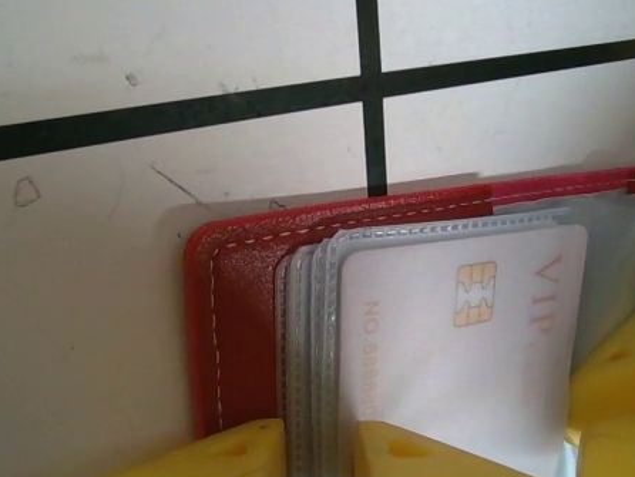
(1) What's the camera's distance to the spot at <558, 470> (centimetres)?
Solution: 12.4cm.
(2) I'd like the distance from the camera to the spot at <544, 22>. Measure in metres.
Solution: 0.104m.
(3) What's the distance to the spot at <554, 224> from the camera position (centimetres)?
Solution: 10.7cm.
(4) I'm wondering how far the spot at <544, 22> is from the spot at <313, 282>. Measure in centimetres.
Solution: 6.6cm.
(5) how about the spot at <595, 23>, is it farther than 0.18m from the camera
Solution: No.
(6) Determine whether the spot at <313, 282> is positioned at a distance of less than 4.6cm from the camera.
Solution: No.
